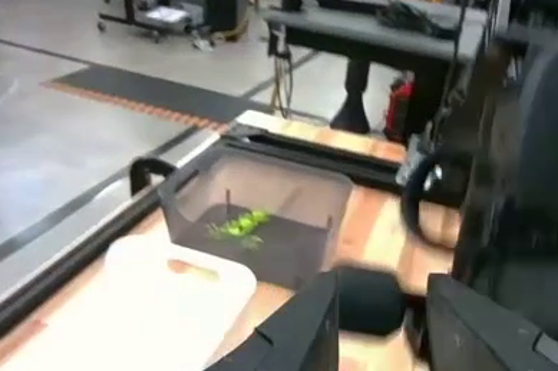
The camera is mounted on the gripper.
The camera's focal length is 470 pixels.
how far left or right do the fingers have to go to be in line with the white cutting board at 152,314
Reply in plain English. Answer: Taken left-right from the claw, the white cutting board at 152,314 is located 19.5 cm left.
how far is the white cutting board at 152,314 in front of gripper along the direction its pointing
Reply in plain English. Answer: To be level with the white cutting board at 152,314, the gripper must still advance 29.1 cm.
